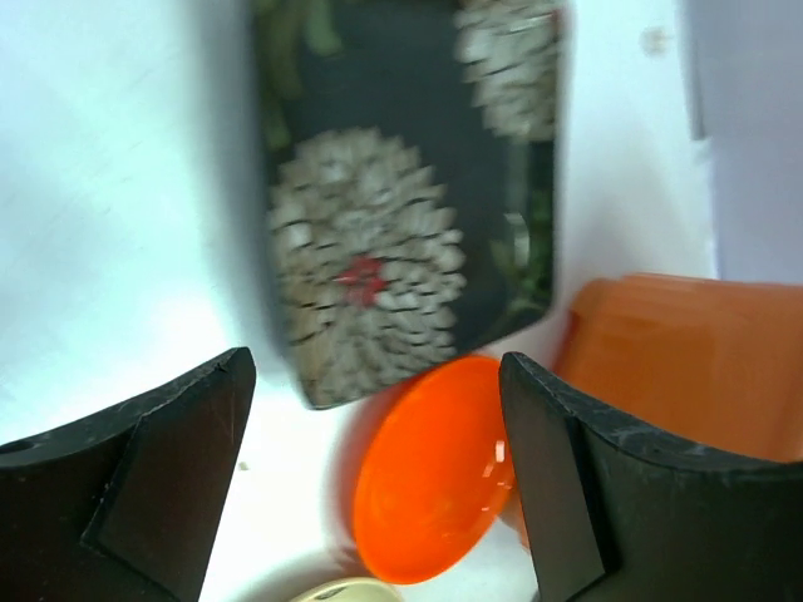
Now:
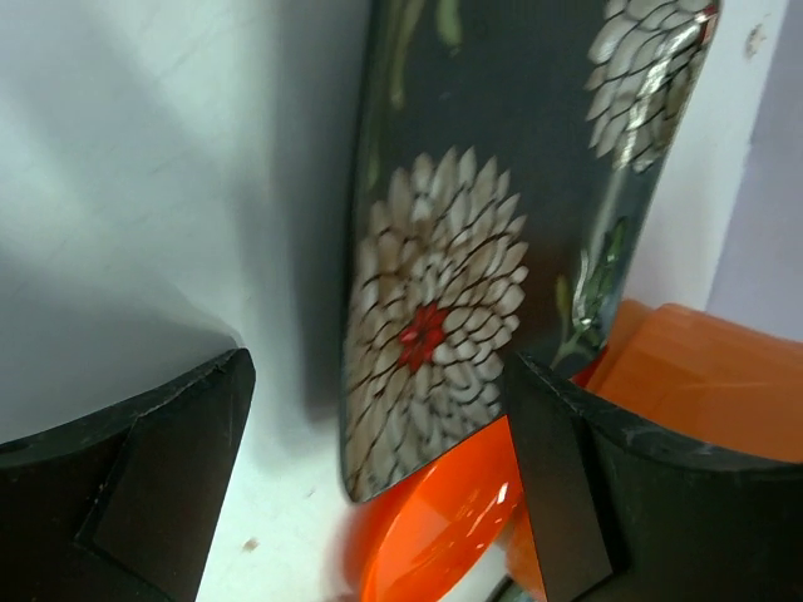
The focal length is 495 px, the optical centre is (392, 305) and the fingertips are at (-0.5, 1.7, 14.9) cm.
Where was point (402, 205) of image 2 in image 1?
[318, 168]
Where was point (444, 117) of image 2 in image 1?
[342, 103]
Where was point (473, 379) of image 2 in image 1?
[425, 326]
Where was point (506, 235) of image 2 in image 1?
[429, 199]
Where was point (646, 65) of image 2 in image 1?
[524, 59]
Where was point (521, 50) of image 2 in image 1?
[398, 54]
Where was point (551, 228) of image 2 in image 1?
[472, 197]
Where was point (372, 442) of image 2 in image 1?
[324, 362]
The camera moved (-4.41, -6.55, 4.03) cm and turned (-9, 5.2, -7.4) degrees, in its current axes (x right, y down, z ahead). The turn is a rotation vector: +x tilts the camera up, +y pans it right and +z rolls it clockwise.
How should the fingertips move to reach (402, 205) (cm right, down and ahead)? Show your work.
Same point in image 1: (318, 168)
Lens distortion: small
Without the rotation = (318, 168) rotated by (9, -5.2, 7.4) degrees = (290, 64)
Disparity in y = 64 - 205 = -141 px
Pixels from centre = 64 - 305 = -241 px
Depth = (focal length · move down - pixels from centre · move ahead) / disparity = (495 · (-6.55) - (-241) · 4.03) / (-141) = (-3242.25 - (-971.23)) / (-141) = -2271.02 / (-141) = 16.1 cm
Right of the camera = (x - centre x) · depth / focal length = (402 - 392) · 16.1 / 495 = 0.3 cm
Down from the camera = (y - centre y) · depth / focal length = (205 - 305) · 16.1 / 495 = -3.3 cm
From the fingertips = (right, down, depth) - fingertips = (0.3, -3.3, 16.1) - (-0.5, 1.7, 14.9) = (0.8, -5.0, 1.2) cm
Between the fingers? no
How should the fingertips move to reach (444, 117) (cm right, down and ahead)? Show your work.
Same point in image 1: (342, 103)
Lens distortion: small
Without the rotation = (342, 103) rotated by (9, -5.2, 7.4) degrees = (324, -6)
Disparity in y = -6 - 117 = -123 px
Pixels from centre = -6 - 305 = -311 px
Depth = (focal length · move down - pixels from centre · move ahead) / disparity = (495 · (-6.55) - (-311) · 4.03) / (-123) = (-3242.25 - (-1253.33)) / (-123) = -1988.92 / (-123) = 16.2 cm
Right of the camera = (x - centre x) · depth / focal length = (444 - 392) · 16.2 / 495 = 1.7 cm
Down from the camera = (y - centre y) · depth / focal length = (117 - 305) · 16.2 / 495 = -6.2 cm
From the fingertips = (right, down, depth) - fingertips = (1.7, -6.2, 16.2) - (-0.5, 1.7, 14.9) = (2.2, -7.9, 1.3) cm
Between the fingers? no
